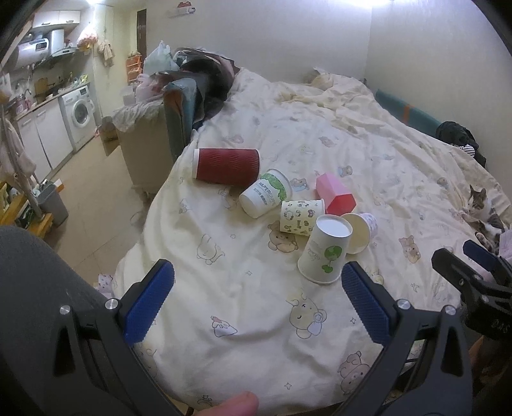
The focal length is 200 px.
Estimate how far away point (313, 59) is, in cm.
133.3
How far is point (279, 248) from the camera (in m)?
0.31
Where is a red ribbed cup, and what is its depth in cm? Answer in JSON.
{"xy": [226, 166], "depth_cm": 36.4}
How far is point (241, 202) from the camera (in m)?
0.36
